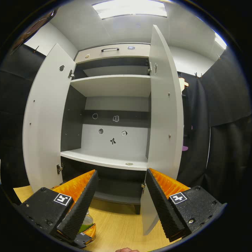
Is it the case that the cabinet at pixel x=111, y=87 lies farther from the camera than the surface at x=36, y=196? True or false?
true
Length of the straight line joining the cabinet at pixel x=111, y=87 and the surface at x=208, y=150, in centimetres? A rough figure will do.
115 cm
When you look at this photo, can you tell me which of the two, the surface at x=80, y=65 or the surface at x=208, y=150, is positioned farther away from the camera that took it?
the surface at x=208, y=150
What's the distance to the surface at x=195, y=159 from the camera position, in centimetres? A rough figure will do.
99 cm
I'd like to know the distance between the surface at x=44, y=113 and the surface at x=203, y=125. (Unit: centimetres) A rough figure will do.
133 cm
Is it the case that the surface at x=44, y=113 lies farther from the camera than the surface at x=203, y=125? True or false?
false
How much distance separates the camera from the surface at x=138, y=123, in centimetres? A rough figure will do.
84 cm
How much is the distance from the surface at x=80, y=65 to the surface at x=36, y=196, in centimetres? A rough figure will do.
83 cm
